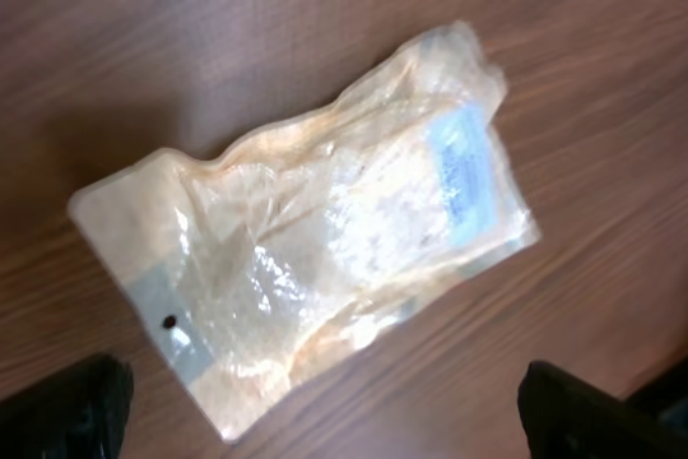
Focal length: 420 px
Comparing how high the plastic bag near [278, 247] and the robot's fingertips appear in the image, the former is higher.
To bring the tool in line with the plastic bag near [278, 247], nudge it left.
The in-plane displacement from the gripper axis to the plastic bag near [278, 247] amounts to 0.022 metres to the left and 0.032 metres down.
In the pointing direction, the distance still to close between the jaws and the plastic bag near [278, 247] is 0.121 metres.
